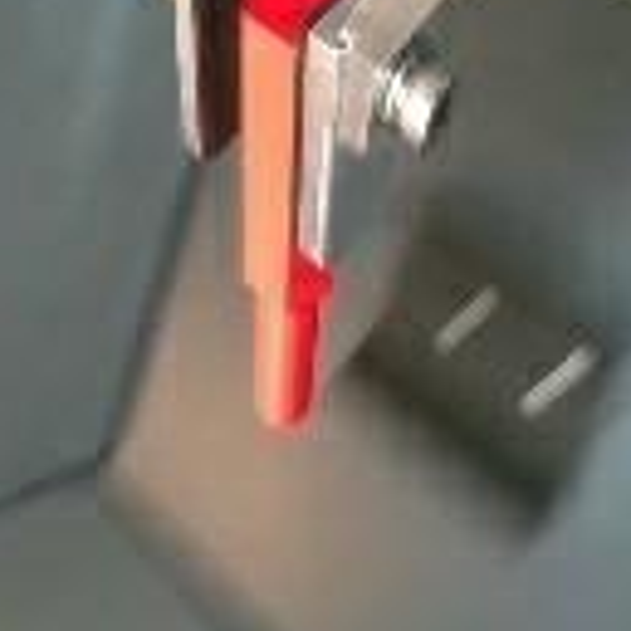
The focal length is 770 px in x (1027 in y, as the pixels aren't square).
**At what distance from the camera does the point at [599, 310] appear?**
38.7 centimeters.

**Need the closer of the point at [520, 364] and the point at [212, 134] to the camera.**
The point at [212, 134].

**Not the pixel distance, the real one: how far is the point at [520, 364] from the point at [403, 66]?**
30.8 centimeters.

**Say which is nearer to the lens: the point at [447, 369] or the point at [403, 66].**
The point at [403, 66].

